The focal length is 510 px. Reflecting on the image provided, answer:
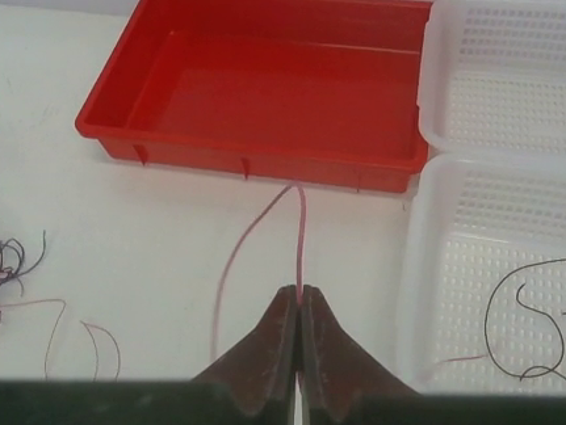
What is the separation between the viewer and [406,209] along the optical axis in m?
0.658

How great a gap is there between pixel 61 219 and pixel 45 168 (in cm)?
9.8

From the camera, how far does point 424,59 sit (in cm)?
62.9

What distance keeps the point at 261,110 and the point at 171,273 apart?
10.83 inches

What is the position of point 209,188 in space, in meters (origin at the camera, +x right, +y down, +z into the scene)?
(-0.098, -0.034, 0.700)

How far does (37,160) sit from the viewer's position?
0.747 meters

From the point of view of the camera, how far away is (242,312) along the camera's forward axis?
59.6cm

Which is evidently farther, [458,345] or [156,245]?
[156,245]

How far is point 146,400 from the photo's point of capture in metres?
0.032

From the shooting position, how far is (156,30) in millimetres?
816

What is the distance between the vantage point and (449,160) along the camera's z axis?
534 mm

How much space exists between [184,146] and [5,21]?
537mm

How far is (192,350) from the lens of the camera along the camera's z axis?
57.5 cm

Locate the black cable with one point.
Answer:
(550, 319)

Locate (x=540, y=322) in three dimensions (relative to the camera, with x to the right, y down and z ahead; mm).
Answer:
(280, 118, 536)

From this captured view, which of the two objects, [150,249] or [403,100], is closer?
[150,249]

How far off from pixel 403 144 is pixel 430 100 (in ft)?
0.356

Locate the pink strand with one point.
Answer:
(301,238)

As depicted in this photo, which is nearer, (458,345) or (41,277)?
(458,345)
